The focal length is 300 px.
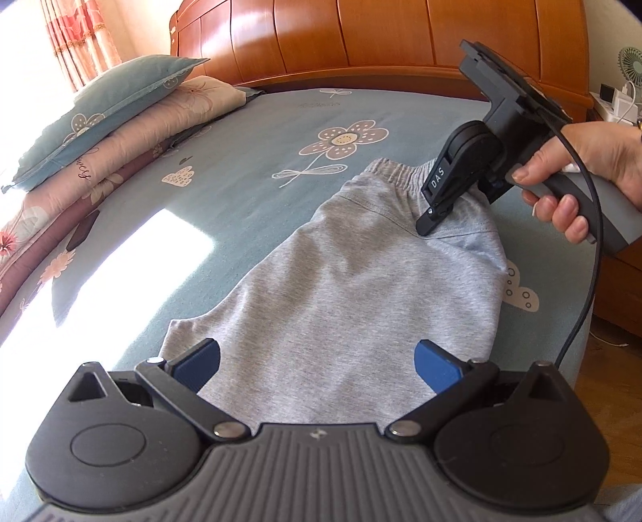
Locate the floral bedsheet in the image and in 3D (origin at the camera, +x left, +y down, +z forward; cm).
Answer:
(261,133), at (13.5, -33.2, 65.2)

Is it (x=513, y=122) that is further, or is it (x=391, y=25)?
(x=391, y=25)

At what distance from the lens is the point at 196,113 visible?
79.3 cm

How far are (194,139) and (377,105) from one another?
0.554 metres

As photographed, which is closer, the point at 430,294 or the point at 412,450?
the point at 412,450

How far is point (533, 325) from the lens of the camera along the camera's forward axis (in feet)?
0.697

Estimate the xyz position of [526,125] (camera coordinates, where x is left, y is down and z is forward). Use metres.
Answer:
(-0.143, -0.101, 0.150)

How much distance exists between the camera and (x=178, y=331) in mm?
276

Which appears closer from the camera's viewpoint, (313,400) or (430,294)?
(313,400)

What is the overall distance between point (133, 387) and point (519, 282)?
1.003 feet

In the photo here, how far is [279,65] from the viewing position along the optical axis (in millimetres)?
844

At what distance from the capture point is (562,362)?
0.182 metres

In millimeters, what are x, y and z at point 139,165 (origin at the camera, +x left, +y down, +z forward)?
(554, -331, 769)

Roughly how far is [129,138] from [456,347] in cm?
92.2

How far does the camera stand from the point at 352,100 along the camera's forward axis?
67.3 centimetres

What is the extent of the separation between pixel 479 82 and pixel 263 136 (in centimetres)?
54.8

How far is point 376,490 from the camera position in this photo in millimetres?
42

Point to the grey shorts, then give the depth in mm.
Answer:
[361, 281], 283 mm

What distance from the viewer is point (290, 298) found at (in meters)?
0.278
